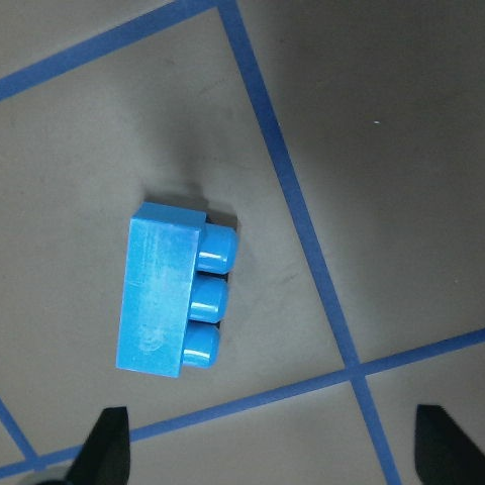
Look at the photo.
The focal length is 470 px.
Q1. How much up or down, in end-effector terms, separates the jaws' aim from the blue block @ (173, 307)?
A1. 0.02 m up

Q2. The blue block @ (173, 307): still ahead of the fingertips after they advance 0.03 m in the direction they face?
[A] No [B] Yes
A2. [B]

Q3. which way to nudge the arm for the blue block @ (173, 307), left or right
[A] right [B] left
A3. [B]

